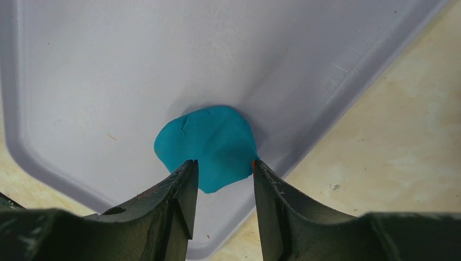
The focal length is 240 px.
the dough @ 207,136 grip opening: 6.6 centimeters
